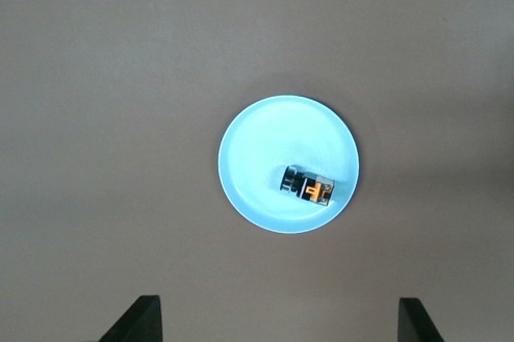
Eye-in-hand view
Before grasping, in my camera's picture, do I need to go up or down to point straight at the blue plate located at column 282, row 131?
up
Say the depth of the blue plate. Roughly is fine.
around 534 millimetres
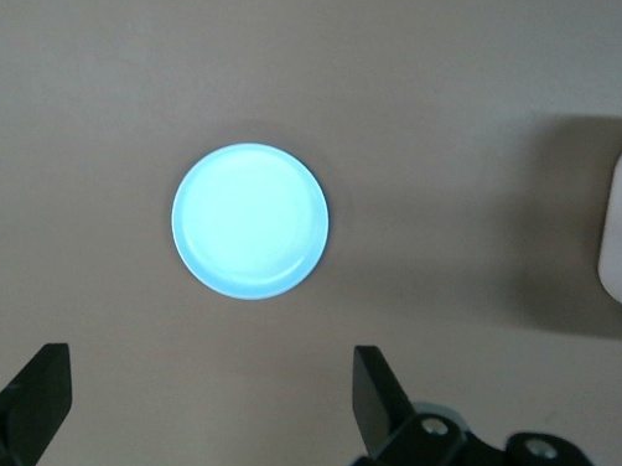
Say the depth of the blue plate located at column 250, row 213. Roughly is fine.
around 582 millimetres
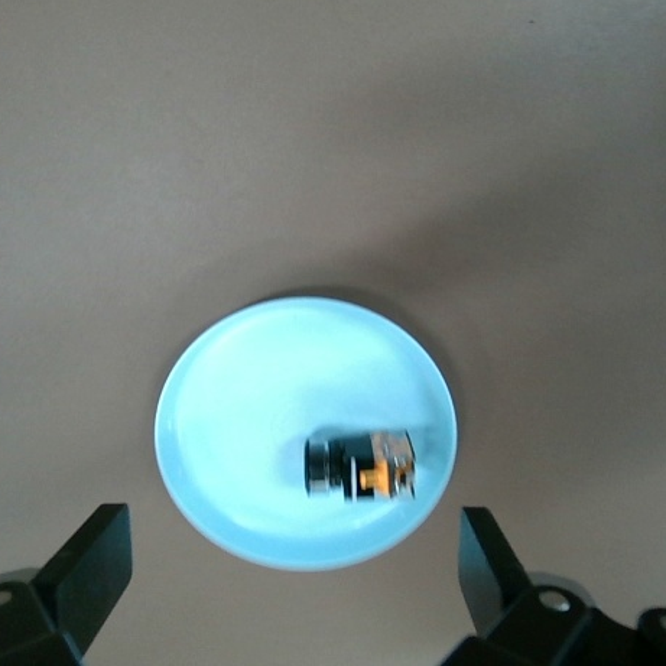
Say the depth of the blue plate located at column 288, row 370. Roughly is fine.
around 345 millimetres
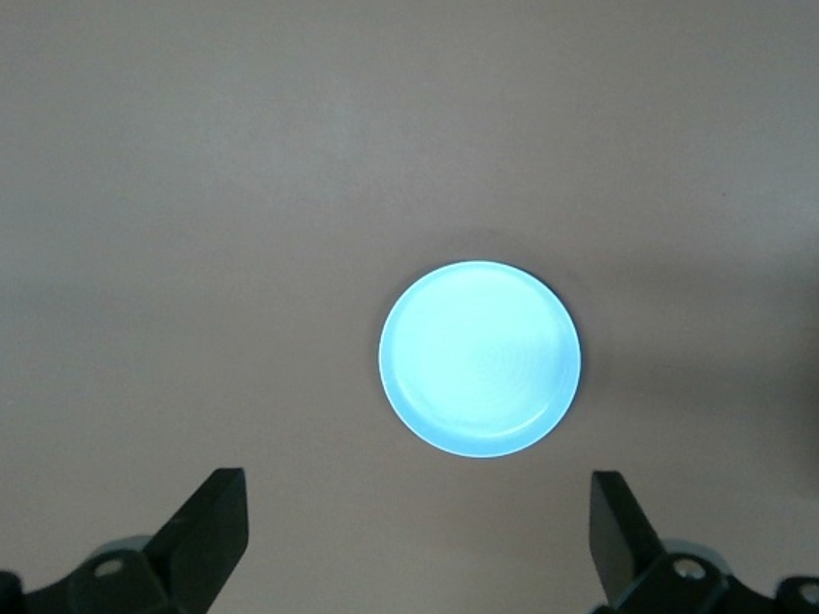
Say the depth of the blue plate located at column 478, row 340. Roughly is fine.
around 549 millimetres
